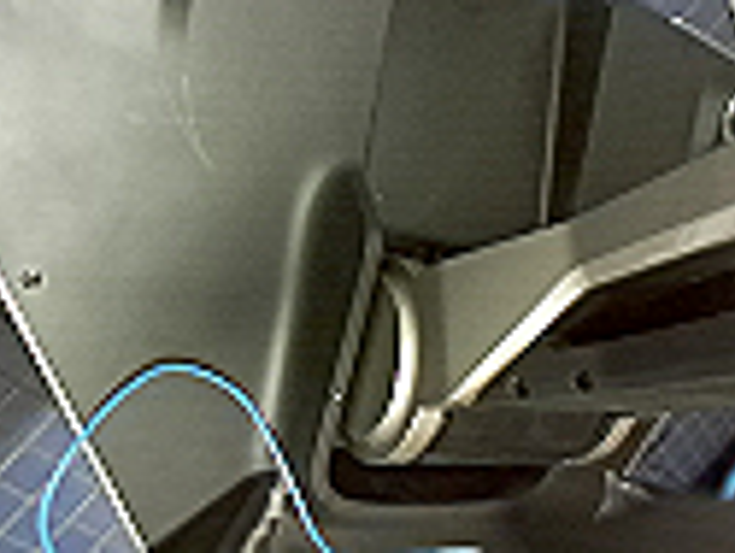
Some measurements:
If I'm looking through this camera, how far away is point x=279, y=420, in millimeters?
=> ~341 mm.
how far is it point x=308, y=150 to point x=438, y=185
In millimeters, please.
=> ~123 mm.
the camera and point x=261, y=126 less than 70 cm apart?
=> Yes.
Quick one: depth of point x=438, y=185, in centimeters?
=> ~41.6 cm.
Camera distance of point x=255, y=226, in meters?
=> ~0.326 m.
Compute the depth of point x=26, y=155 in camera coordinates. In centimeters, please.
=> ~27.1 cm.
